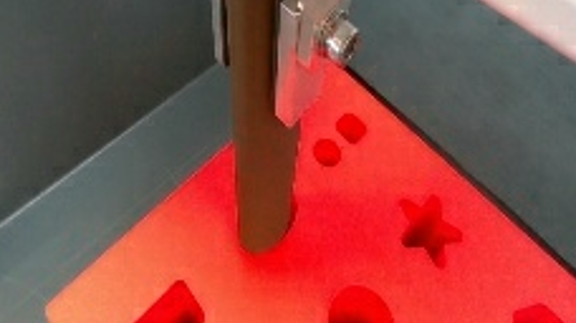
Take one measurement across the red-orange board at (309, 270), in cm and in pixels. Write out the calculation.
True size ≈ 26.5 cm
Edge pixels: (89, 270), (562, 270)
Size in pixels = 562 − 89 = 473 px
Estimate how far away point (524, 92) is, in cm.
28.7
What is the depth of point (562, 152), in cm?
27.3
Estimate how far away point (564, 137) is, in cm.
27.3
